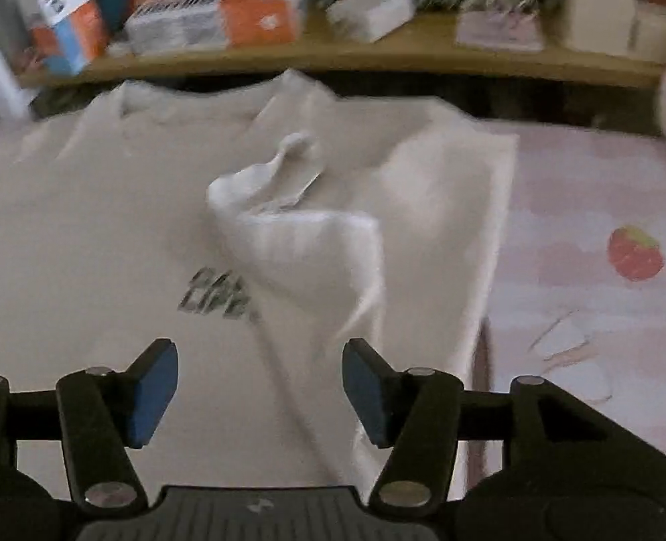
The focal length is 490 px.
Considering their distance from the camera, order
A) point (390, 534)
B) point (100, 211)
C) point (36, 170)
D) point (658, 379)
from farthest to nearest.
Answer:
point (36, 170) > point (100, 211) > point (658, 379) > point (390, 534)

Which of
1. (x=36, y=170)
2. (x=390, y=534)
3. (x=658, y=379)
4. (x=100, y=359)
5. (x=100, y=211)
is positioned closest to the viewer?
(x=390, y=534)

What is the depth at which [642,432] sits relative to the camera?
0.636 feet

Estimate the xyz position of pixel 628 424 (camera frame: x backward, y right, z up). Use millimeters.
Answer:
(-198, 141, -73)

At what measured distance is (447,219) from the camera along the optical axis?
27.6 cm

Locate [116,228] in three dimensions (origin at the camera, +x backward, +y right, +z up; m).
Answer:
(-0.310, -0.143, 0.027)

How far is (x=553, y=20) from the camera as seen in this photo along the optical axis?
0.34 m

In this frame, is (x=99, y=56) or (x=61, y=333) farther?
(x=99, y=56)

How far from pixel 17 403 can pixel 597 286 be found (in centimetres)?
26.2

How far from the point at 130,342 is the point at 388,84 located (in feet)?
0.90

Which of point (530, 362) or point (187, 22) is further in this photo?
point (187, 22)

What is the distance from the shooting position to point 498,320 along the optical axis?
0.776 feet

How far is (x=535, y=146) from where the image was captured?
0.31 meters

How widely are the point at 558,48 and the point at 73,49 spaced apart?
0.41 meters

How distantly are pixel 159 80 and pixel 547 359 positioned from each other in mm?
391

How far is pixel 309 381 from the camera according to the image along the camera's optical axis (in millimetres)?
230

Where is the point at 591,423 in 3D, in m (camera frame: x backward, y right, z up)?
(-0.075, 0.045, -0.026)

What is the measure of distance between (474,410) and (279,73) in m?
0.35

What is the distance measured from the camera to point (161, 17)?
359mm

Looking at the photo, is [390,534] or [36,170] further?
[36,170]

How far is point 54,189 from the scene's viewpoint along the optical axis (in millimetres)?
345

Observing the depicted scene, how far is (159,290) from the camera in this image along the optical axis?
0.27 meters

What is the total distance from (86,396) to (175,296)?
0.20m
